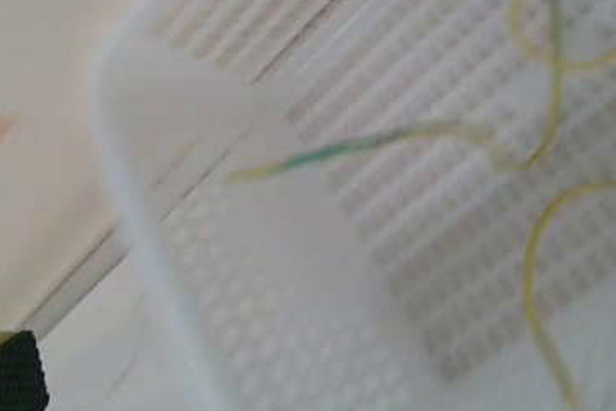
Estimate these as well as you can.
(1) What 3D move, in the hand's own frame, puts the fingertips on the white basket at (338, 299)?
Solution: Left: 0.6 centimetres, down: 15.0 centimetres and forward: 18.7 centimetres.
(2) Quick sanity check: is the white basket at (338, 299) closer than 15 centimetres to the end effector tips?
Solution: No.
